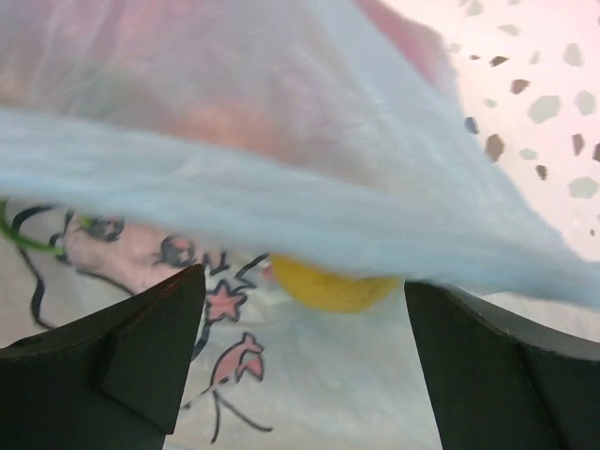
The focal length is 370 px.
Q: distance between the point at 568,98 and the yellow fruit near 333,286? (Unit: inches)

I get 7.8 in.

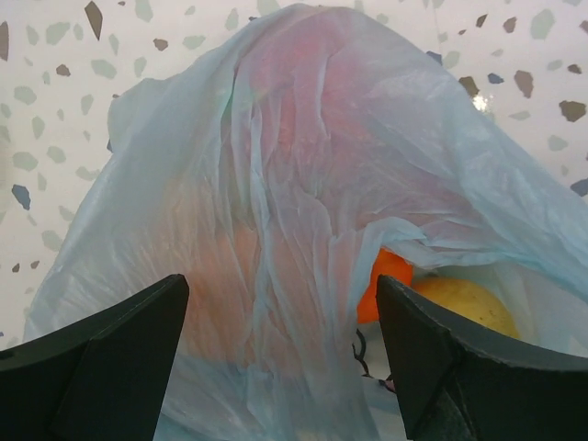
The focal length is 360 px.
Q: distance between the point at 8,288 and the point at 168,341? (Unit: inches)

I get 10.0 in.

